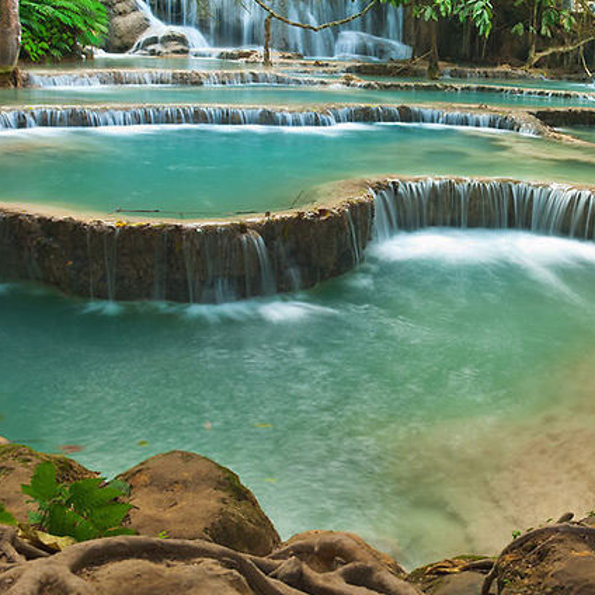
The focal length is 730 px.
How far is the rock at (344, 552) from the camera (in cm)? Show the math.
Opposite edges: (268, 557), (397, 562)
True size ~ 35.7 cm
Size in pixels = sqrt((397 - 268)**2 + (562 - 557)**2) = 129 px
Depth = focal length * true size / size in pixels = 730 * 35.7 / 129 = 202.0 cm
